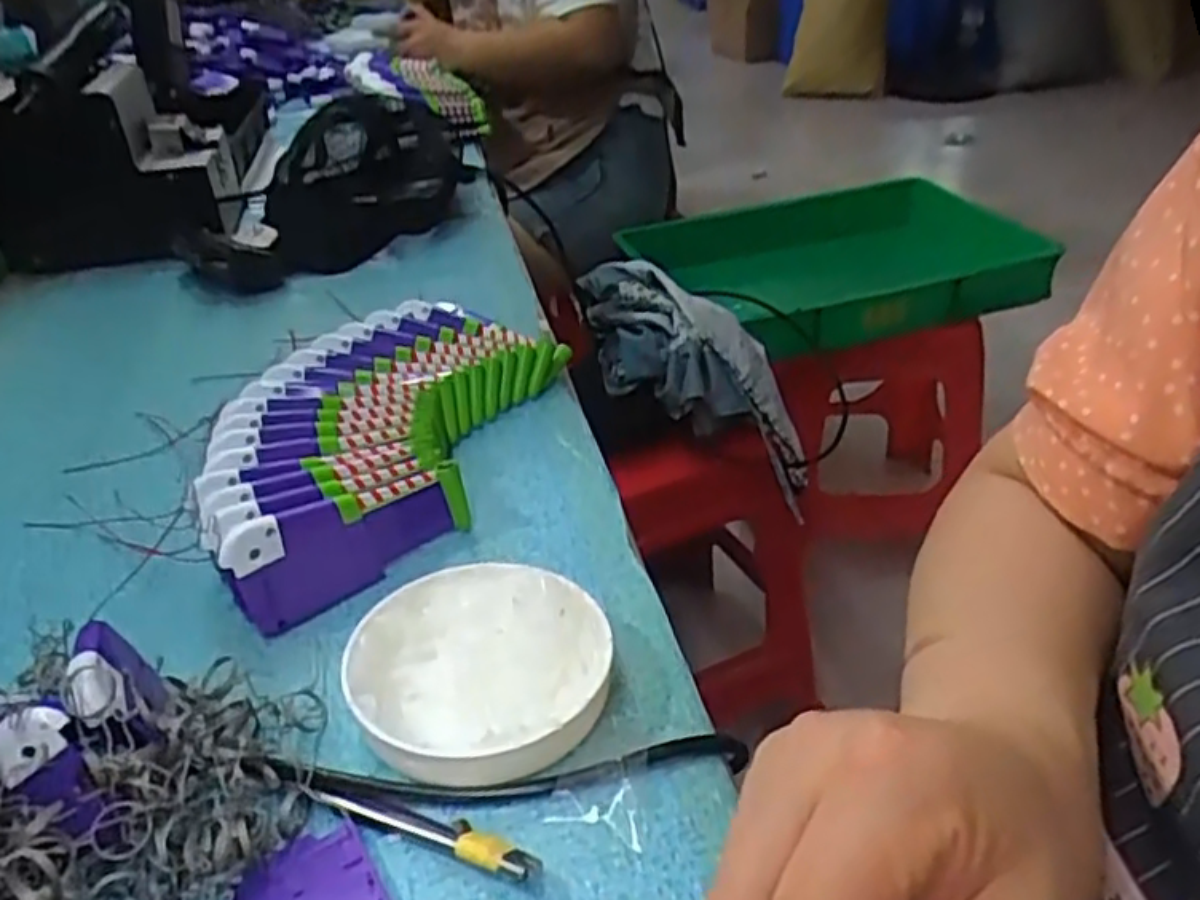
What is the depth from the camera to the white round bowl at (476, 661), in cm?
38.2
